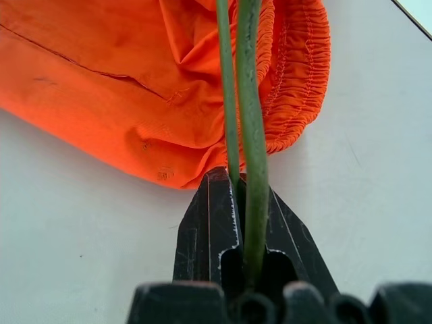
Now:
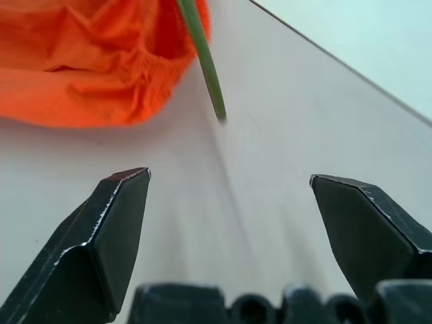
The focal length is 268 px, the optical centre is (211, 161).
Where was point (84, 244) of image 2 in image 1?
on the gripper
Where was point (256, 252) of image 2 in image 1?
out of view
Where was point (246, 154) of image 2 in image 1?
[336, 195]
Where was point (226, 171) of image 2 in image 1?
[308, 214]
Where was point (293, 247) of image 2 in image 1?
out of view
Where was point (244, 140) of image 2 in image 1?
[335, 175]
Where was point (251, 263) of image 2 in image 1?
out of view
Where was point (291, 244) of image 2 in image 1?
out of view
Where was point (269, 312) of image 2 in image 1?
on the gripper
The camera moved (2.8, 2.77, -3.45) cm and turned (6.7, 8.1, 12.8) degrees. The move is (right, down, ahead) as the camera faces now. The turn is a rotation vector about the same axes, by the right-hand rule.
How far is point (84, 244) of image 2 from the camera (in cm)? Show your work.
In image 1: it moves with the camera, so can't triangulate
Depth by eye: about 5.6 cm
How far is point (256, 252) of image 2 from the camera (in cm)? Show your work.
In image 1: out of view, so can't triangulate
Depth by eye: about 14.8 cm
